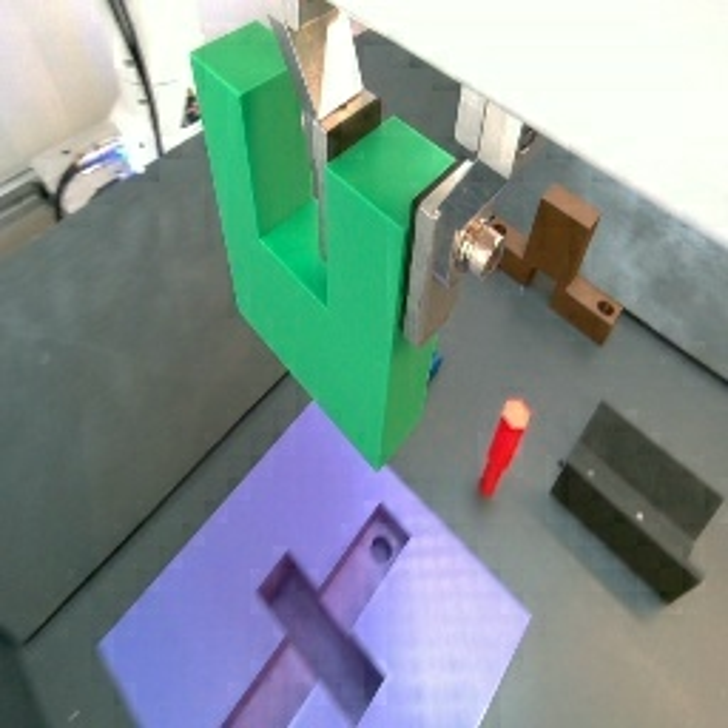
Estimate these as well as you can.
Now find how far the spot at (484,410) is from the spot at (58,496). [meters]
0.415m
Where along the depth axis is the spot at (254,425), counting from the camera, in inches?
18.8in
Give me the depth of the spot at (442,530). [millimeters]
369mm
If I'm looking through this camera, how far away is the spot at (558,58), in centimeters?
6.6cm
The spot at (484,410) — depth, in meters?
0.490m
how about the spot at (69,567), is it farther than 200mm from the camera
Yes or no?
yes
